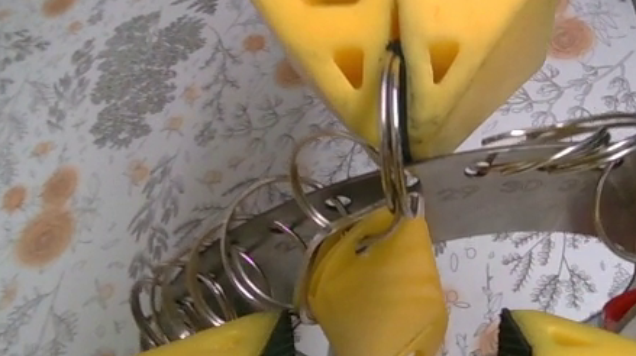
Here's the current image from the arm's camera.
Q: Tell me the sideways distance I'd have to cover to line up with the yellow tag at x=375, y=303.
A: Left: 0.4 cm.
Q: what depth is the yellow tag at x=375, y=303 at
(A) 5.4 cm
(B) 10.0 cm
A: B
